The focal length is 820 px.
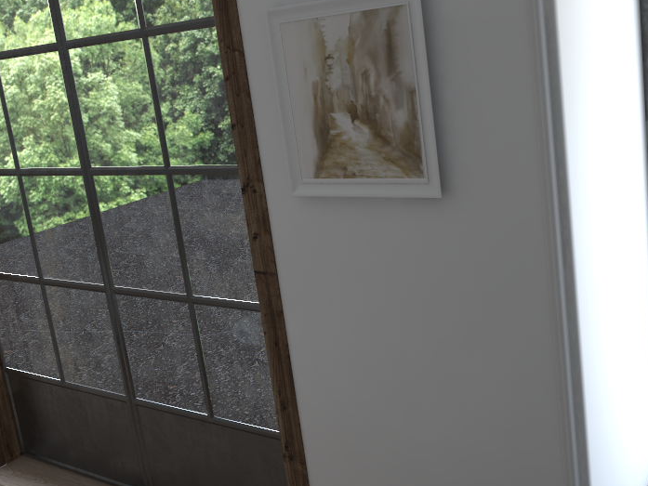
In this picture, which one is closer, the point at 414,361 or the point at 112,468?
the point at 414,361

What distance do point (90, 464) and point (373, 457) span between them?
1.58m

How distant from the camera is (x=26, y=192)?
309 cm

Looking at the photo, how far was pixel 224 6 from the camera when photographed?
2082 millimetres

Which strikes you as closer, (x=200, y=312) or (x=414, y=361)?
(x=414, y=361)

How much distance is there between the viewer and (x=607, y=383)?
195cm

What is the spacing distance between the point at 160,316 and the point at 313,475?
0.80m

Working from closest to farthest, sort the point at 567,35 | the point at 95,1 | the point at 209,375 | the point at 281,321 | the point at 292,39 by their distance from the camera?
the point at 567,35 → the point at 292,39 → the point at 281,321 → the point at 95,1 → the point at 209,375

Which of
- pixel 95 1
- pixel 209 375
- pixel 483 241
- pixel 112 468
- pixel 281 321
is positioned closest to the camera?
pixel 483 241

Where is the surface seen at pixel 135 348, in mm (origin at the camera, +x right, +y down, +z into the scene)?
(-674, 374, 2958)

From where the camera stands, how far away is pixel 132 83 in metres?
2.58

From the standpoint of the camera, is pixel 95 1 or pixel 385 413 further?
pixel 95 1

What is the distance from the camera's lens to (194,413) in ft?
9.38

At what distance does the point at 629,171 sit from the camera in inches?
80.1

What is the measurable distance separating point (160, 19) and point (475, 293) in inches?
50.0

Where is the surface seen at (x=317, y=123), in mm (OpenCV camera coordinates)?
(-17, -293, 1995)

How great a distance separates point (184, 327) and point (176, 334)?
6cm

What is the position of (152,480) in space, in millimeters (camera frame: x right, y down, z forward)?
(-642, 890, 3125)

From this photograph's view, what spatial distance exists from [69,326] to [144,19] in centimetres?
129

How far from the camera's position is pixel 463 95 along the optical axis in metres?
1.77

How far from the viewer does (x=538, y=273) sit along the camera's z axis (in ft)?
5.86

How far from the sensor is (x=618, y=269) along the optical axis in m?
1.99

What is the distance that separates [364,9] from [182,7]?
2.50 feet
